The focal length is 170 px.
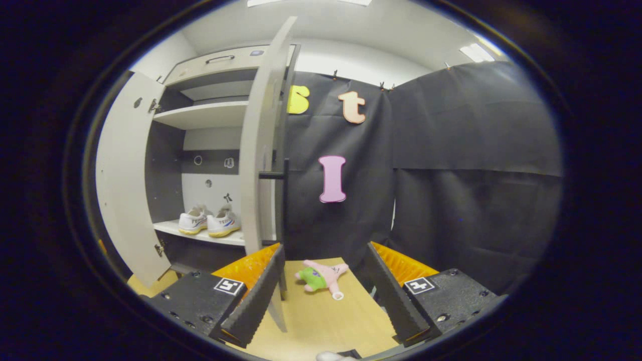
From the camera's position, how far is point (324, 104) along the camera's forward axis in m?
0.929

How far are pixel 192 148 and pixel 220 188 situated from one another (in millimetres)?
280

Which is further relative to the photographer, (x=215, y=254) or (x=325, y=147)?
(x=325, y=147)

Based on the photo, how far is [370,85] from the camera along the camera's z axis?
3.106 ft

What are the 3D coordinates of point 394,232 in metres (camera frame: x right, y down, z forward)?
(0.508, 0.383, 1.004)

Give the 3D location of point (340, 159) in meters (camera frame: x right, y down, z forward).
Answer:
(0.113, -0.174, 0.959)

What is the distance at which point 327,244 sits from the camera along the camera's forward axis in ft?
3.250

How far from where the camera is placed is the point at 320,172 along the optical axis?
954 millimetres

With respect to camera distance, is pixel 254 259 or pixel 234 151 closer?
pixel 254 259

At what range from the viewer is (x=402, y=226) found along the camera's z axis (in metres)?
0.927

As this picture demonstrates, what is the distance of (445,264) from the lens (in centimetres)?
55.8

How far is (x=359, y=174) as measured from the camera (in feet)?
3.291

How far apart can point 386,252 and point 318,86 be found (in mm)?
1130

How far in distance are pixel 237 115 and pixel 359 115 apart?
0.778 metres

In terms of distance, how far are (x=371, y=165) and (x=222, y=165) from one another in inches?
33.60

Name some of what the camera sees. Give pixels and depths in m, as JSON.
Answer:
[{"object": "shoes", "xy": [212, 221], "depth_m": 0.394}]

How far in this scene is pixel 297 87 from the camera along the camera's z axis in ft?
2.855
